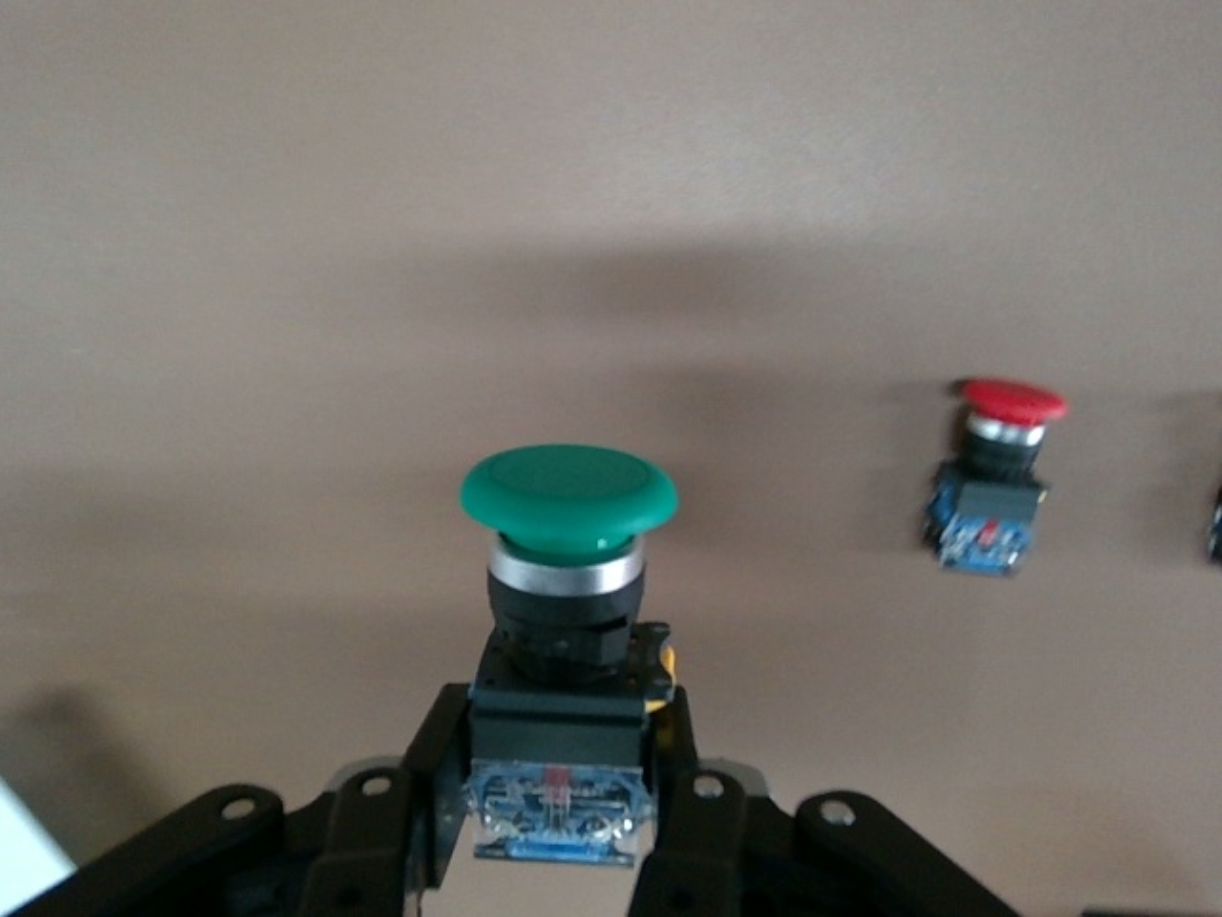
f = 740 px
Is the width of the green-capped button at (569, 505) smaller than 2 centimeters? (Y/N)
N

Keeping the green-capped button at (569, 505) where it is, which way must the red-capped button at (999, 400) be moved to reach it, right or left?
left

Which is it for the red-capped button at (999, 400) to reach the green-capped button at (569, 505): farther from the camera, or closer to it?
closer

